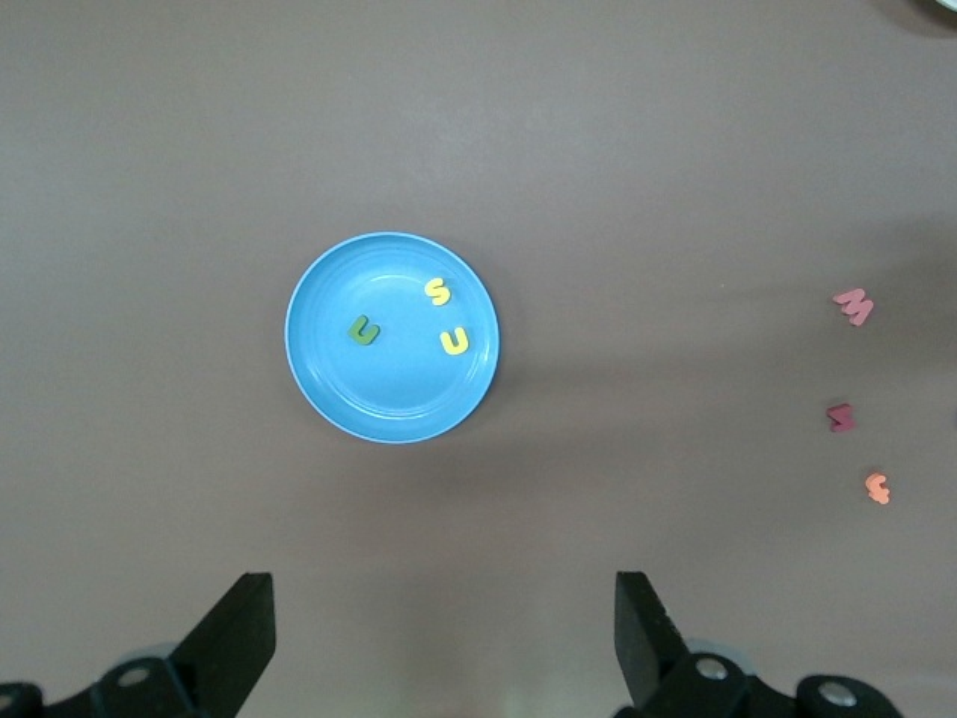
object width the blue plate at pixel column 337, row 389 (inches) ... 7.8
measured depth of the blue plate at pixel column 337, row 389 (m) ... 0.558
